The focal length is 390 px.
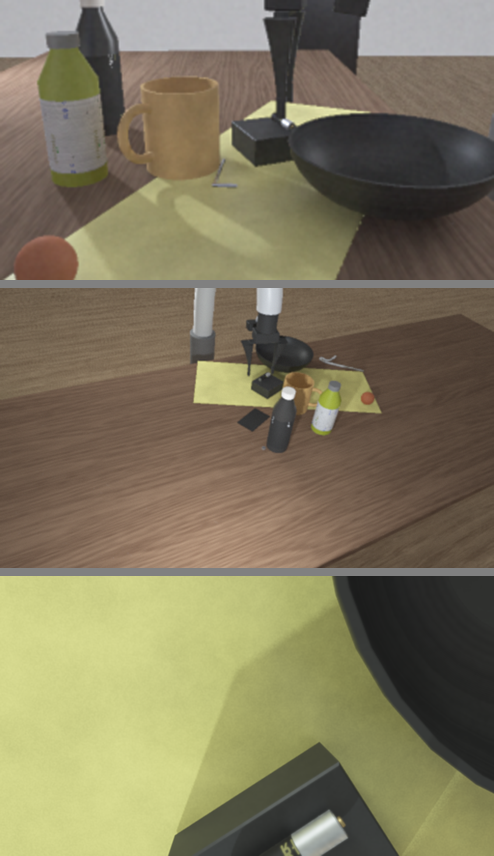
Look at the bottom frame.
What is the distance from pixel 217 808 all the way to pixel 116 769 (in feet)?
0.146

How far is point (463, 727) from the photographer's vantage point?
0.440 feet

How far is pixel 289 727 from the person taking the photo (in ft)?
0.525

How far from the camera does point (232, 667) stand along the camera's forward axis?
0.510 ft

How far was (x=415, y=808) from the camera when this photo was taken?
0.167 meters

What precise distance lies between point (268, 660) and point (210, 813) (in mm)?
67

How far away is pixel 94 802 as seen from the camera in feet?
0.532

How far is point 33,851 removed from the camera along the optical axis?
165mm

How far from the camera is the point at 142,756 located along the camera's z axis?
16.0 cm

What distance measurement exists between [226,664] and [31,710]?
0.080 metres

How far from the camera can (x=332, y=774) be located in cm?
13.1

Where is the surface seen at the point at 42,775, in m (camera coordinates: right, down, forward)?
(-0.084, 0.024, 0.160)

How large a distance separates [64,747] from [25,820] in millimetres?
36

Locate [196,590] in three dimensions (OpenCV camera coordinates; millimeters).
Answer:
(-20, -49, 151)

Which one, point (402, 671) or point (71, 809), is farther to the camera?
point (71, 809)

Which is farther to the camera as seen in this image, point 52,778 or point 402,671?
point 52,778

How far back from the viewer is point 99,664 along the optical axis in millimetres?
154

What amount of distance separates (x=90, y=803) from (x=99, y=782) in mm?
10

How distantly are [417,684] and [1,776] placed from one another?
0.165m

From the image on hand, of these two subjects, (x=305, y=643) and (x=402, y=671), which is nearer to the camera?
(x=402, y=671)

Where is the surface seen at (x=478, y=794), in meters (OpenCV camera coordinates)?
(0.100, 0.034, 0.168)
